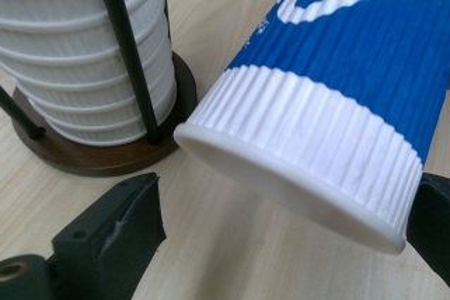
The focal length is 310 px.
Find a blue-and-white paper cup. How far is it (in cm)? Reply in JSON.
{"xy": [311, 122], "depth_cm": 6.8}
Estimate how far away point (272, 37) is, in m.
0.079
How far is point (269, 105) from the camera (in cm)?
7.0
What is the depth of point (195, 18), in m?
0.251
